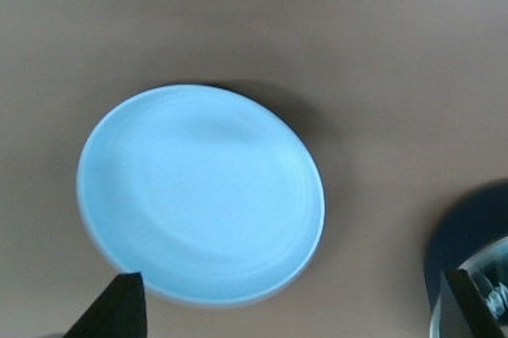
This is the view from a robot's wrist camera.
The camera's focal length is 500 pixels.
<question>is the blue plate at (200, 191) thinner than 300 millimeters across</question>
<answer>yes</answer>
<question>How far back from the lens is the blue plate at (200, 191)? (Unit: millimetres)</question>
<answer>Approximately 423 millimeters.</answer>
